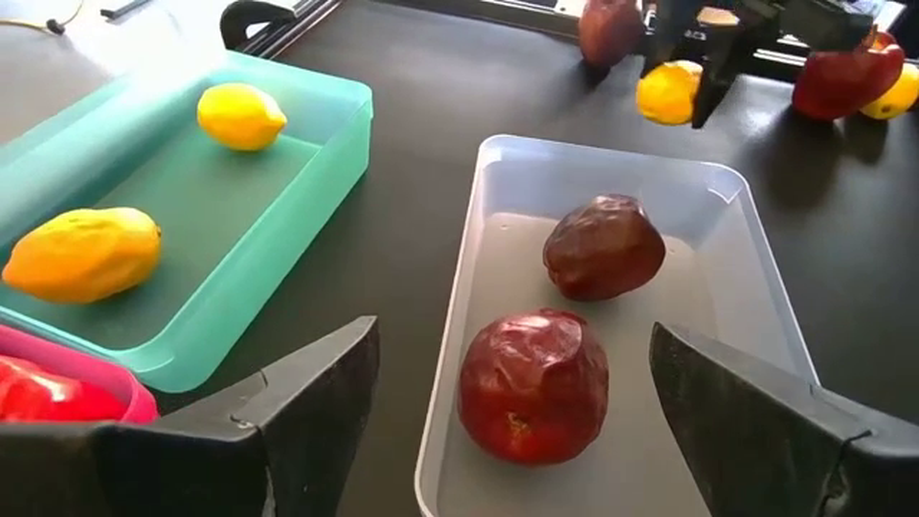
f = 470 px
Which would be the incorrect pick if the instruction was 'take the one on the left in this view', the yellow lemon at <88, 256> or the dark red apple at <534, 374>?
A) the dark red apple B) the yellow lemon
A)
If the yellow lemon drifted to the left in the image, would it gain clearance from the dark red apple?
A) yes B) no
A)
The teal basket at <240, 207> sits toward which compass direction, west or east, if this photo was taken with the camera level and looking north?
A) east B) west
B)
